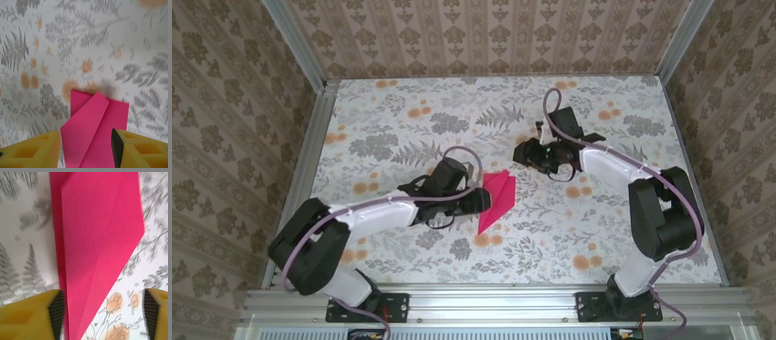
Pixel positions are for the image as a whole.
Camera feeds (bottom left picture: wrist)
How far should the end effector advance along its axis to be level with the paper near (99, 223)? ~0.064 m
